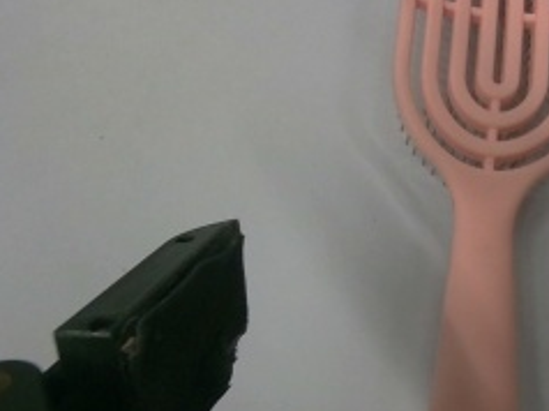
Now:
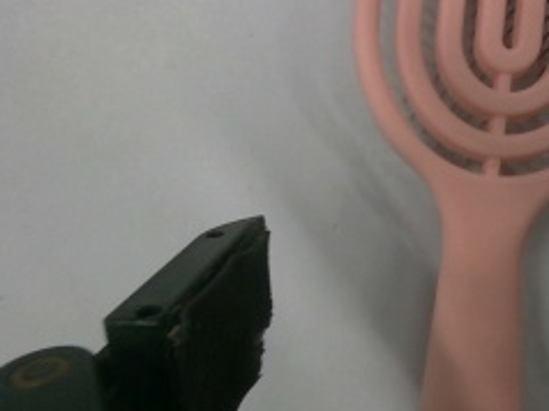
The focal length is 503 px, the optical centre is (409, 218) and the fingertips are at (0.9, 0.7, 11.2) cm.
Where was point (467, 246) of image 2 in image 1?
[473, 223]
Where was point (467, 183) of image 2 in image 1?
[471, 175]
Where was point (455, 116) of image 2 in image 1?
[462, 128]
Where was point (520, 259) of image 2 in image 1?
[513, 238]
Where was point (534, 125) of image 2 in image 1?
[517, 134]
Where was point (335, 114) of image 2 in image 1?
[375, 140]
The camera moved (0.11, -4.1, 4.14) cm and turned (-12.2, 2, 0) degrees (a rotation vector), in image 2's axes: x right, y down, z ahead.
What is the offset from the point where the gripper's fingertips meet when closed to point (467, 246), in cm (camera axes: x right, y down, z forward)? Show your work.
Match in image 1: (473, 223)
Lens distortion: small
Without the rotation = (473, 223) rotated by (12.2, -2, 0) degrees = (456, 115)
Parallax in y = 115 − 246 = -131 px
Pixels from centre = 115 − 218 = -103 px
Depth = (focal length × move down − pixels from centre × move ahead) ÷ parallax = (503 × (-4.1) − (-103) × 4.14) ÷ (-131) = (-2062.3 − (-426.42)) ÷ (-131) = -1635.88 ÷ (-131) = 12.5 cm
Right of the camera = (x − centre x) × depth ÷ focal length = (467 − 409) × 12.5 ÷ 503 = 1.4 cm
Down from the camera = (y − centre y) × depth ÷ focal length = (246 − 218) × 12.5 ÷ 503 = 0.7 cm
Offset = (right, down, depth) − fingertips = (1.4, 0.7, 12.5) − (0.9, 0.7, 11.2) = (0.5, 0.0, 1.3) cm
If I closed now, would that point be between the fingertips? maybe
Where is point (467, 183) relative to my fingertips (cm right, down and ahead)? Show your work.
Match in image 1: (471, 175)
Lens distortion: small
Without the rotation = (471, 175) rotated by (12.2, -2, 0) degrees = (455, 64)
Parallax in y = 64 − 183 = -119 px
Pixels from centre = 64 − 218 = -154 px
Depth = (focal length × move down − pixels from centre × move ahead) ÷ parallax = (503 × (-4.1) − (-154) × 4.14) ÷ (-119) = (-2062.3 − (-637.56)) ÷ (-119) = -1424.74 ÷ (-119) = 12.0 cm
Right of the camera = (x − centre x) × depth ÷ focal length = (467 − 409) × 12.0 ÷ 503 = 1.4 cm
Down from the camera = (y − centre y) × depth ÷ focal length = (183 − 218) × 12.0 ÷ 503 = -0.8 cm
Offset = (right, down, depth) − fingertips = (1.4, -0.8, 12.0) − (0.9, 0.7, 11.2) = (0.5, -1.5, 0.8) cm
If I closed now, would that point be between the fingertips? maybe
